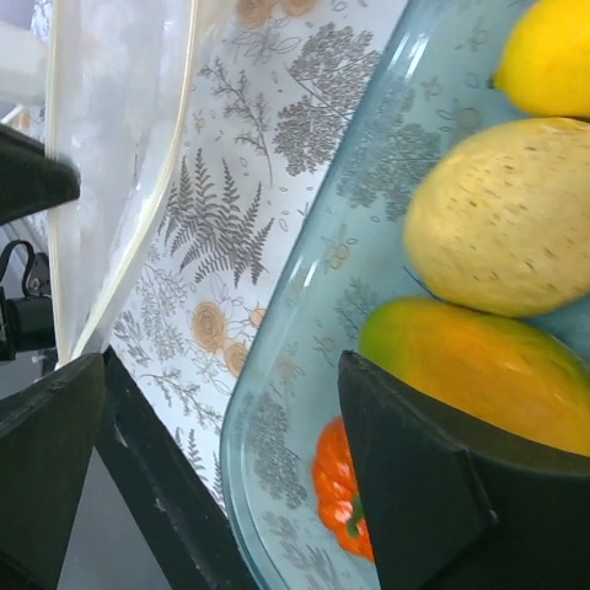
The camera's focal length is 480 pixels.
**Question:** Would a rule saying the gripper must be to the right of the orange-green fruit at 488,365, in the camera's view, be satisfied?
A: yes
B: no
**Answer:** B

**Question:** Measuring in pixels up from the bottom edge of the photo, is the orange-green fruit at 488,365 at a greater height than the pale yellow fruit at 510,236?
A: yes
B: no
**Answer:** B

